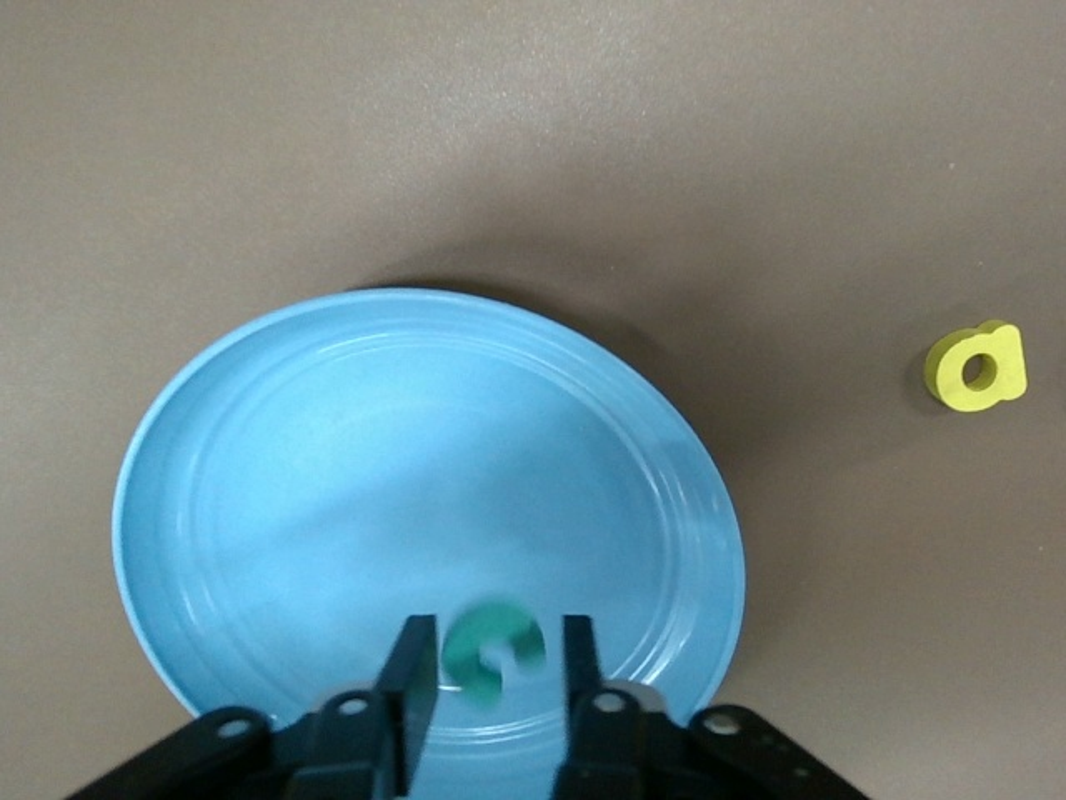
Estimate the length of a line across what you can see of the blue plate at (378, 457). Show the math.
True size ≈ 19.1 cm
Edge pixels: (139, 427), (730, 653)
Size in the image = sqrt((730 - 139)^2 + (653 - 427)^2) = 633 px
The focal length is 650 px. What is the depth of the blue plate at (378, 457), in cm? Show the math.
Distance = focal length * true size / size in the image = 650 * 19.1 / 633 = 19.6 cm
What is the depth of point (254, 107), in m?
0.18
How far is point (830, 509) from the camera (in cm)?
21.3
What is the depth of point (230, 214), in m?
0.19
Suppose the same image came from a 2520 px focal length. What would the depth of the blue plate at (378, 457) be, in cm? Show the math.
Distance = focal length * true size / size in the image = 2520 * 19.1 / 633 = 76.0 cm
